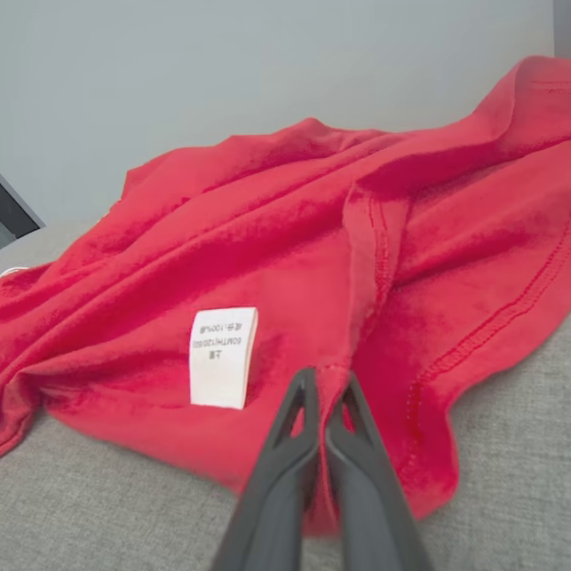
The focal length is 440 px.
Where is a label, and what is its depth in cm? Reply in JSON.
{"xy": [224, 329], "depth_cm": 16.2}
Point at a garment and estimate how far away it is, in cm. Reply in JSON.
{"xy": [401, 241], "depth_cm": 18.5}
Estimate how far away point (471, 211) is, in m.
0.183
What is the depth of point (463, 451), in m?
0.123
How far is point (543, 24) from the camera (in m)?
0.439
